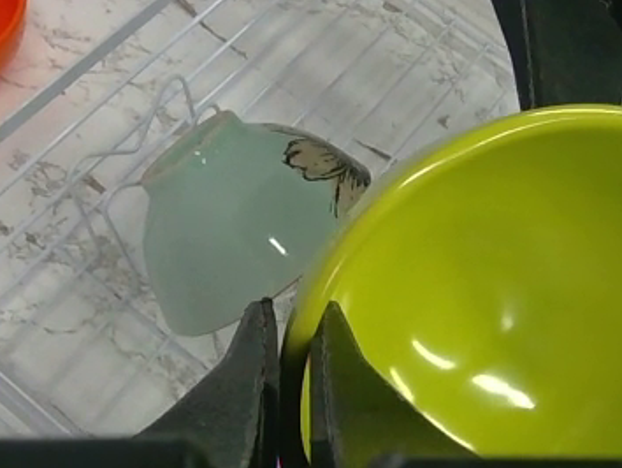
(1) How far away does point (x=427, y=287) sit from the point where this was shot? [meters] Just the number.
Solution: 0.166
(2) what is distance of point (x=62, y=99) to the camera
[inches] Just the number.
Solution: 16.8
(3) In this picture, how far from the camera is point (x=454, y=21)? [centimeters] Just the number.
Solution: 51.0
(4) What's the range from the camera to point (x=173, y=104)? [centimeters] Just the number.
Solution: 44.0
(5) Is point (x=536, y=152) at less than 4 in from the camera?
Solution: no
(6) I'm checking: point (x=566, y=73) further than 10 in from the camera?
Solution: no
